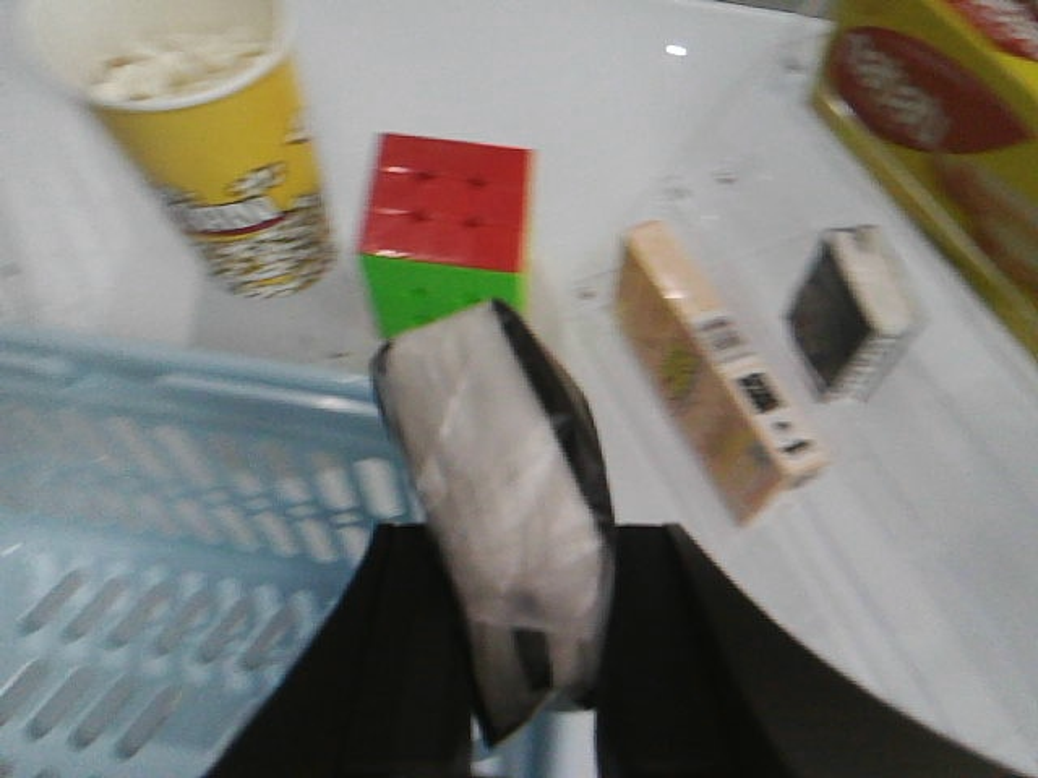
The answer for where the yellow popcorn cup is vertically in the image relative to the tan box at column 722, row 391 is up.
Along the camera's depth axis, the tissue relative to the colour cube at column 446, row 229 is closer.
Which way the yellow popcorn cup moves to reach the tissue, left or right in the image: right.
Carrying the tissue to the tan box at column 722, row 391 means a horizontal move to the right in the frame.
Toward the yellow popcorn cup, the small pack must move in the image in this vertical direction: up.
direction to move the colour cube at column 446, row 229 to reach the small pack, left or right: right
Compared with the tan box at column 722, row 391, the tissue is, in distance from the camera, closer.
